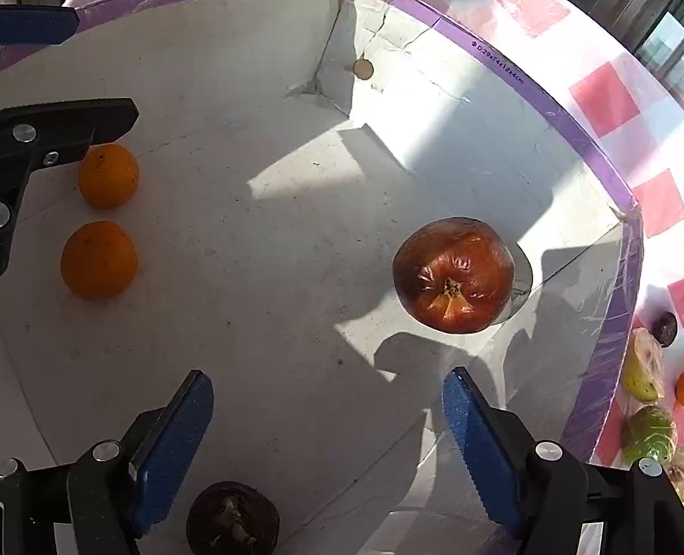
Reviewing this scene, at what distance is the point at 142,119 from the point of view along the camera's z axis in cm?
19.8

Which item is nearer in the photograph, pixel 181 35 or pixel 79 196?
pixel 181 35

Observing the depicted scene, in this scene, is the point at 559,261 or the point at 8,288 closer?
the point at 8,288

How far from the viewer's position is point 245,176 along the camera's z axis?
9.19 inches

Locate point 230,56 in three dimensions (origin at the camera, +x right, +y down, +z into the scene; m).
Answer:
(-0.070, -0.143, 0.206)

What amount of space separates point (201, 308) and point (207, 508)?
0.101 m

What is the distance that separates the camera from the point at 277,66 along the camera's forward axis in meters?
0.241

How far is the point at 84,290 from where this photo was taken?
15.1 cm

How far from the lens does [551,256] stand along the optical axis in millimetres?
217

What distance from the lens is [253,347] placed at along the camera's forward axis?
185 mm

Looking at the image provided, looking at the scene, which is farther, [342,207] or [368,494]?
[342,207]

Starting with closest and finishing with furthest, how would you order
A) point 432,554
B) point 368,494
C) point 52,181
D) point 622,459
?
1. point 432,554
2. point 368,494
3. point 52,181
4. point 622,459

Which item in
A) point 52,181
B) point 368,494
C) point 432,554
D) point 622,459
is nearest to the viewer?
point 432,554

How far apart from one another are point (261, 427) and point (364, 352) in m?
0.068

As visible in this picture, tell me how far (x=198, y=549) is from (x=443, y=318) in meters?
0.156

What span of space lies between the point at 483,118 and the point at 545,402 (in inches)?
6.91

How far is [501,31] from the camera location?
0.285 m

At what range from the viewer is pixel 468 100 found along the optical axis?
21.3cm

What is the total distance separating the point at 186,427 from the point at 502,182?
22.3cm

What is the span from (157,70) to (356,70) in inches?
5.76

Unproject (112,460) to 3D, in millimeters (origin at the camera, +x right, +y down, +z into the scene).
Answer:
(-49, 40, 63)

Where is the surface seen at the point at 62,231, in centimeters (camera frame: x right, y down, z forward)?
(-16.6, -2.8, 18.0)

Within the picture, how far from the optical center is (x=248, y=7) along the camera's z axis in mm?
180
